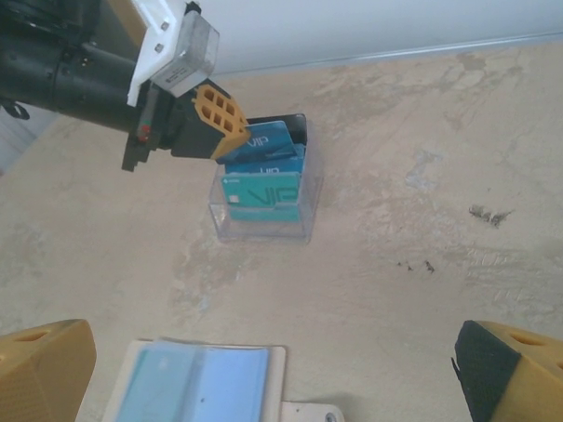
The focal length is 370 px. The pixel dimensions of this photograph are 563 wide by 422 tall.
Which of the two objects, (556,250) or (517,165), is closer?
(556,250)

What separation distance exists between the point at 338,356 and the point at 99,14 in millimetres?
322

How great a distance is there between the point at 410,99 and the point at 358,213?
0.604 ft

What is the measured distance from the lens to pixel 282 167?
1.239 feet

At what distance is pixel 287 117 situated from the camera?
15.58 inches

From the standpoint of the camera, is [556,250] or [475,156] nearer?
[556,250]

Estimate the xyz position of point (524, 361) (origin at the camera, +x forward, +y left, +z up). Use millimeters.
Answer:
(72, -47, -29)

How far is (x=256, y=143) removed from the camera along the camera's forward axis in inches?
13.89

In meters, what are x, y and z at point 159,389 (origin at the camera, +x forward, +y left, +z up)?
(0.323, 0.108, -0.158)

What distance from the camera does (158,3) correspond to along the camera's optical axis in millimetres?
226

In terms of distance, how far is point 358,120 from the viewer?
0.467 meters

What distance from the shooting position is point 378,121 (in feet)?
1.494

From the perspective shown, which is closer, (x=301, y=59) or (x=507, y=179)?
(x=507, y=179)

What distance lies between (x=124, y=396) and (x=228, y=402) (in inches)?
4.15

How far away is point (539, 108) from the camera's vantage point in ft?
1.292

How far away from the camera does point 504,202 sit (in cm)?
33.9

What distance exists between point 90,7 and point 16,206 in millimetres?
472

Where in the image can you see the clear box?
(261, 229)
